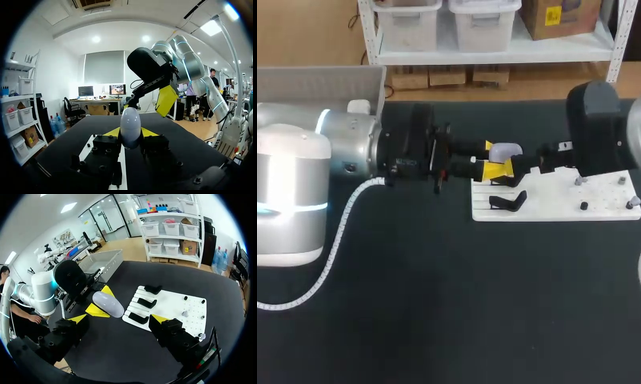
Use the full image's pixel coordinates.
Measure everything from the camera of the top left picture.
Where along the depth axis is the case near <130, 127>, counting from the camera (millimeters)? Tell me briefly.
From where the picture was taken, the case near <130, 127> is about 92 mm away.
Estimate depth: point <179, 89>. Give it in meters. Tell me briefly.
Relative to the camera, point <179, 89> sits at a depth of 2.550 m.
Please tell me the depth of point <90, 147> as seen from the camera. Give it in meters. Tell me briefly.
Measured from the camera, point <90, 147> is 0.250 m away.
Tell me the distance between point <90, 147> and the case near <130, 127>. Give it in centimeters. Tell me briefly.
A straight line from point <90, 147> to the case near <130, 127> would be 27.4 cm long.
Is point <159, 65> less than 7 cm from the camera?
no
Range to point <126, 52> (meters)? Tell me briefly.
Point <126, 52> sits 2.868 m from the camera.
